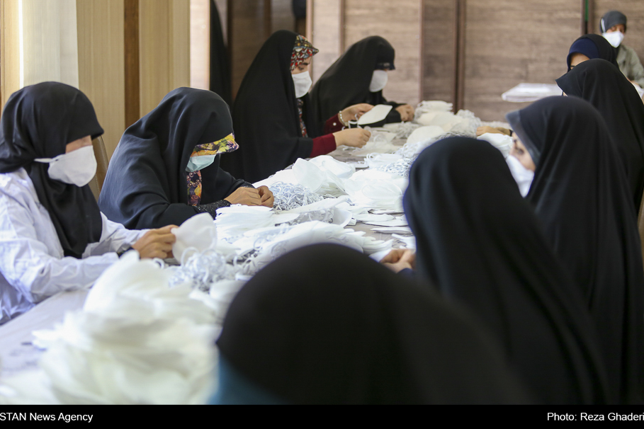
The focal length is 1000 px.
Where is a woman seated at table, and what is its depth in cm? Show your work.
Position in the image: (353, 341)
Opposite edges: (223, 324), (504, 361)
Apparent size = sqrt((504 - 223)**2 + (361 - 324)**2) = 283 px
True size ~ 45.1 cm
Distance = focal length * true size / apparent size = 1000 * 45.1 / 283 = 159.4 cm
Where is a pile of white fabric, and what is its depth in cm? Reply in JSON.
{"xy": [127, 343], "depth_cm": 173.9}
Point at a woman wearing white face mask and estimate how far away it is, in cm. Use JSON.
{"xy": [40, 212], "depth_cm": 248.0}
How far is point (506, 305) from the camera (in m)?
1.98
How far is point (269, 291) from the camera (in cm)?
158.5
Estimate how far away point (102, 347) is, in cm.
172.6
